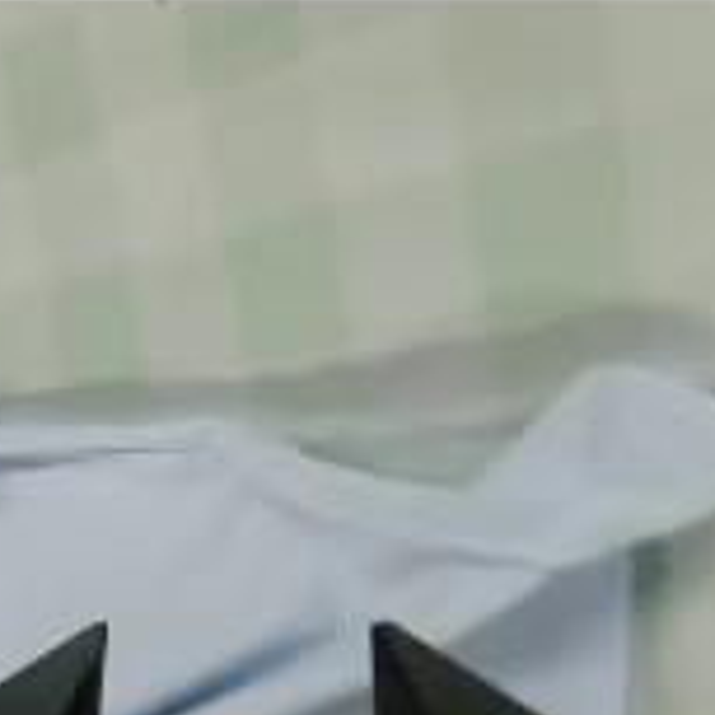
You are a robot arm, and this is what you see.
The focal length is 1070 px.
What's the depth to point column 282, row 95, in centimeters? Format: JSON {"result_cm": 31.3}
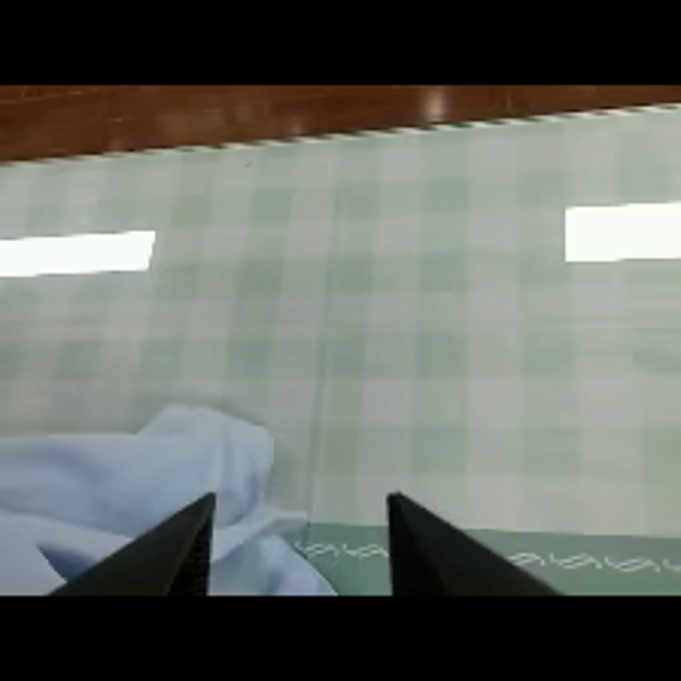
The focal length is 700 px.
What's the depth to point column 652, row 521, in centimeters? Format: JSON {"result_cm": 46.4}
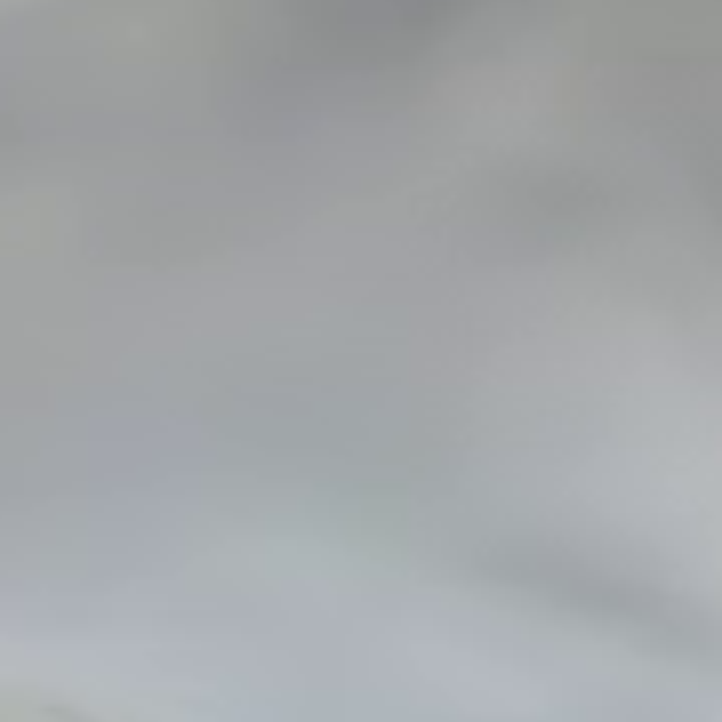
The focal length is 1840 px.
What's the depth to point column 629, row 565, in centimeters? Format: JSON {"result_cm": 23.6}
